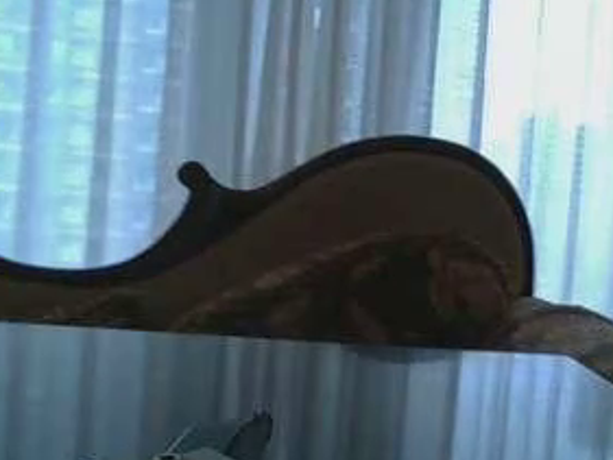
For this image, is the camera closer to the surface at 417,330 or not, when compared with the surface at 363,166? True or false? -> true
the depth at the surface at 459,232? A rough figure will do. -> Roughly 6 ft.
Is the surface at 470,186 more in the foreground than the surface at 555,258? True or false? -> true
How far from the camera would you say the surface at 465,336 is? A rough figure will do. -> Looks like 5 ft.
